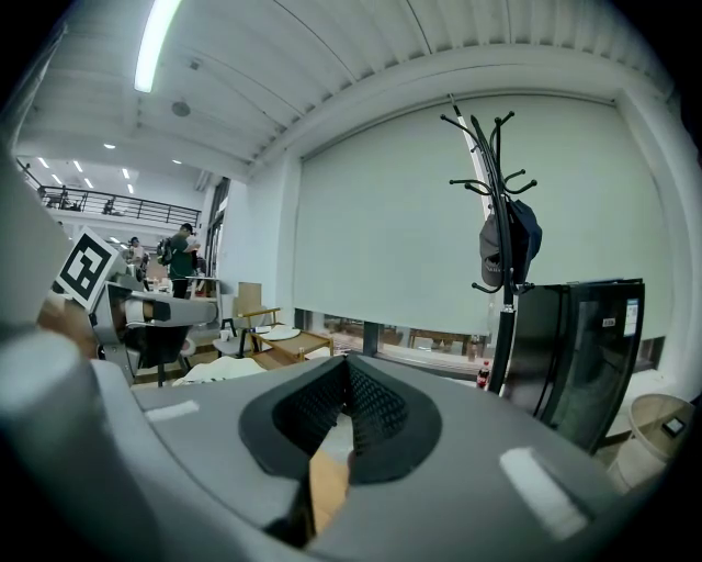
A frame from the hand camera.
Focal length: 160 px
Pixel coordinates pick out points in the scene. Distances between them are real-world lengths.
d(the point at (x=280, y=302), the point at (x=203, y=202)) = 21.2 feet
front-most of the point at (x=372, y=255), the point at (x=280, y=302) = the point at (x=372, y=255)
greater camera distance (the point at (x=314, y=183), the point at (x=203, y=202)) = the point at (x=203, y=202)
